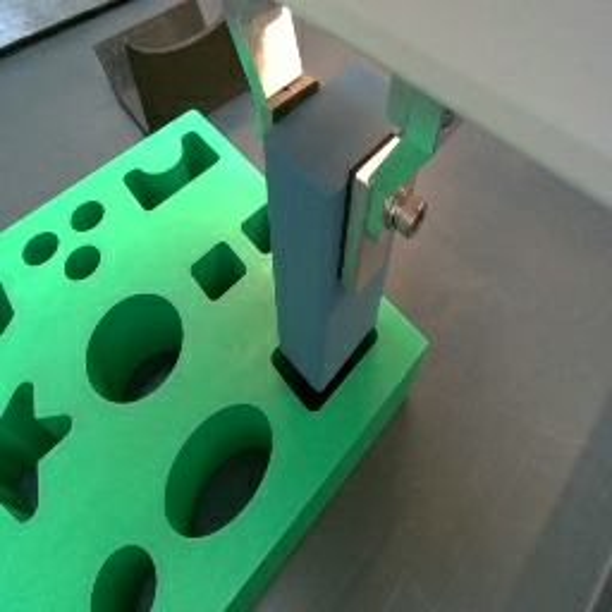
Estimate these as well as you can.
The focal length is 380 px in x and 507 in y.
**Relative to the camera, is the surface at 381,586 nearer than the surface at 407,94?**
No.

**How far is the surface at 285,481 away from the surface at 522,115? Tell me briefly.**
About 14.7 cm, straight-line.

**What is the depth value of the surface at 596,484? Tell me briefly.**
I'd say 22.1 cm.

**Distance from camera to the surface at 32,589 minus distance to the surface at 333,25: what is it? Tell me briefly.**
My estimate is 7.6 cm.

**Of the two, the surface at 522,115 and the surface at 285,481, which is closest to the camera? Tell me briefly.**
That would be the surface at 522,115.

